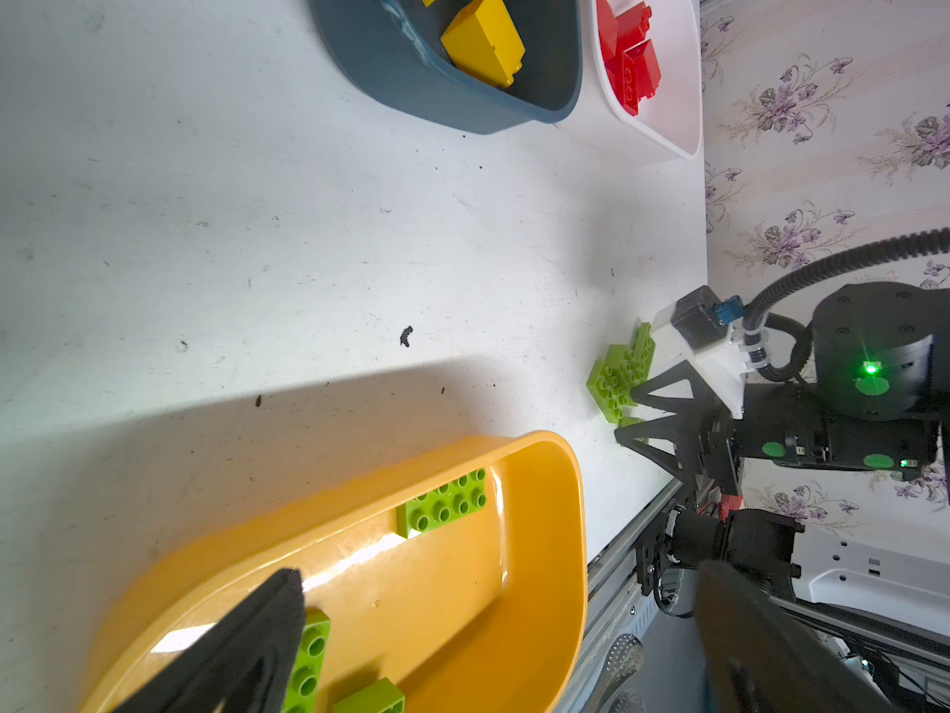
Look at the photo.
Query: How far forward must the end effector still travel before its fingertips draw even with the square green lego seen at <457, 500>? (Unit: mm)
Result: 128mm
Query: Does the square green lego seen at <457, 500> lie left or right of the jaws?
Result: Left
